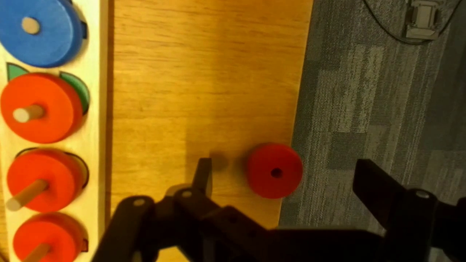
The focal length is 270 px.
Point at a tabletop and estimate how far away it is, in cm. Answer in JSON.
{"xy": [204, 91], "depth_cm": 16.1}
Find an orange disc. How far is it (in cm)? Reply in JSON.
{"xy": [269, 163], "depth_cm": 16.6}
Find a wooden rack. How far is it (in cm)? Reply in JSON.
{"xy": [89, 140], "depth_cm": 15.2}
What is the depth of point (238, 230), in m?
0.086
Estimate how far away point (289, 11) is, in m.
0.153
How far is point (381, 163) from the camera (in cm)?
117.3
